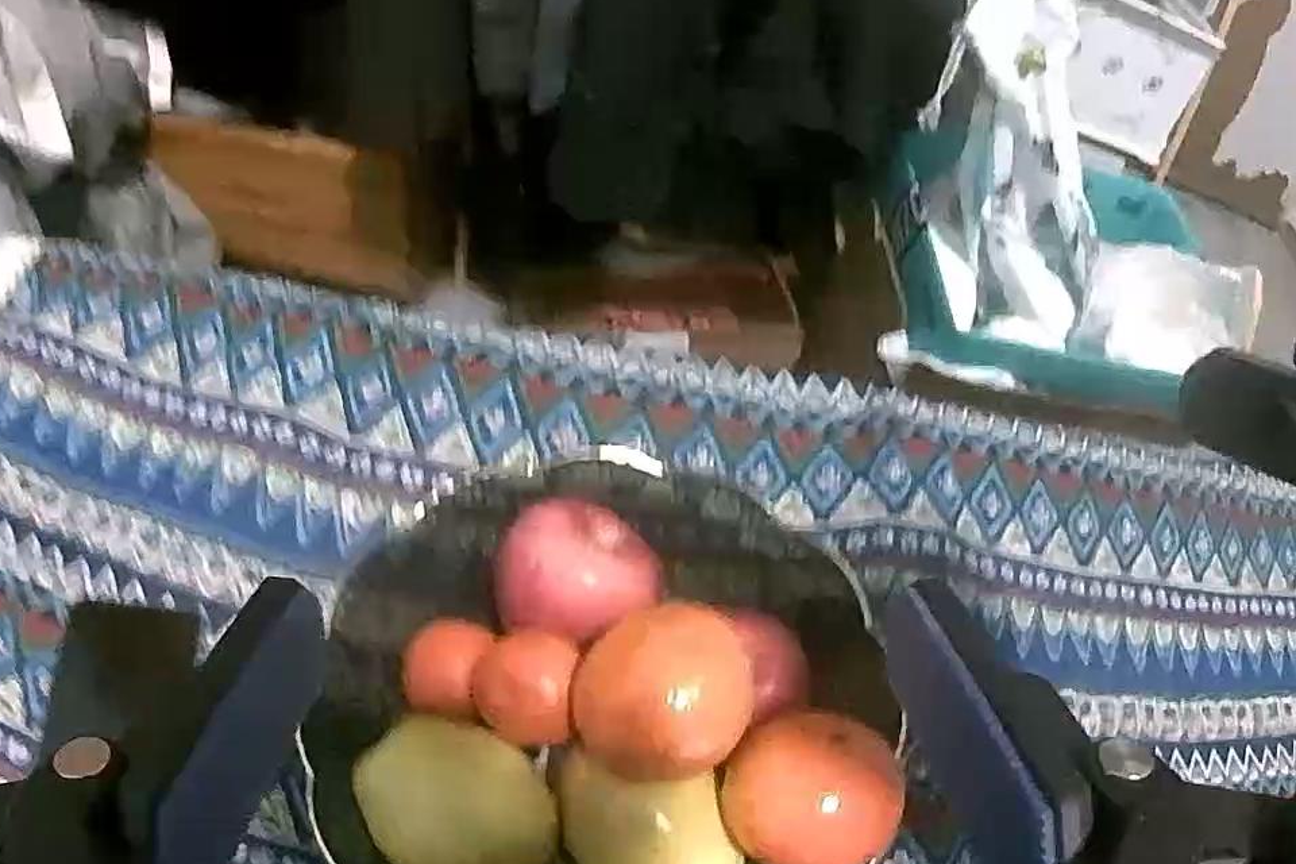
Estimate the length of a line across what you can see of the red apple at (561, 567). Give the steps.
Actual size ≈ 6.8 cm
Edges: (497, 558), (662, 583)
Apparent size = sqrt((662 - 497)^2 + (583 - 558)^2) = 167 px
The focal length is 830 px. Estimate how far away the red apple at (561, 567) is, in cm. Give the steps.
Distance from the camera = focal length * actual size / apparent size = 830 * 6.8 / 167 = 33.8 cm
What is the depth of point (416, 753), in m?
0.27
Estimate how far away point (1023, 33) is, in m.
0.50
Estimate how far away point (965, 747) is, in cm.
7.8
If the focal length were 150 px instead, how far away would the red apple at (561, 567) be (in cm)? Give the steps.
Distance from the camera = focal length * actual size / apparent size = 150 * 6.8 / 167 = 6.1 cm
